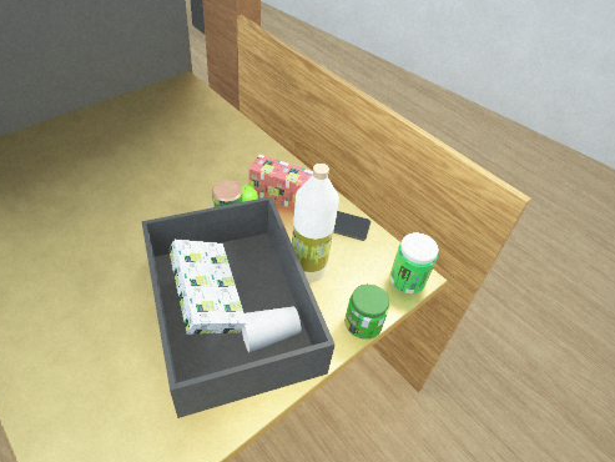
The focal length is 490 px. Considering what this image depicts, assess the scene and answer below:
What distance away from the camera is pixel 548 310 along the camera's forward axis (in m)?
2.282

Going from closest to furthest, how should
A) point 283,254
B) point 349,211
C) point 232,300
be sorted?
point 232,300
point 283,254
point 349,211

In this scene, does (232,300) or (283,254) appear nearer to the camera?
(232,300)

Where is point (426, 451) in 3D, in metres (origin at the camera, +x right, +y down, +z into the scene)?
(0.426, 0.792, 1.822)

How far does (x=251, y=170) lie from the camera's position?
1253 millimetres

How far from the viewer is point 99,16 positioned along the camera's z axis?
137.8cm

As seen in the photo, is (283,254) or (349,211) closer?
(283,254)

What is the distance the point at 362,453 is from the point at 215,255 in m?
1.133

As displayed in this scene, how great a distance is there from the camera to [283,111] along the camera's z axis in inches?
70.14

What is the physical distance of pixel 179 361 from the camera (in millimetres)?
983

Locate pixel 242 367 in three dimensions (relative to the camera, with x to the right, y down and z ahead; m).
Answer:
(-0.114, 0.238, 0.862)

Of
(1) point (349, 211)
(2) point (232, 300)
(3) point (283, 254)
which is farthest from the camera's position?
(1) point (349, 211)

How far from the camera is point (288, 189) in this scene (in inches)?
49.15

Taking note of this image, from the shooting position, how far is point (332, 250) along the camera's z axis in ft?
3.976

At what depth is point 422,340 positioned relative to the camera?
5.839 feet

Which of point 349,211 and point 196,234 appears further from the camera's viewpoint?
point 349,211

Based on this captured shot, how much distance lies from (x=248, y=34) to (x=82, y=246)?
0.992 metres

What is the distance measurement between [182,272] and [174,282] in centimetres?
16.5

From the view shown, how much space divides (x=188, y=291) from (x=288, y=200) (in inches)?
17.11

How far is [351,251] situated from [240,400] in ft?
1.475

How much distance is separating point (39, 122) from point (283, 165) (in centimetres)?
79.7

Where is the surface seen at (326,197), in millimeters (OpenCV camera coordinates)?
(36, -65, 961)

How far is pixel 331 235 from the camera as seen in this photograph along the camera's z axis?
1049mm
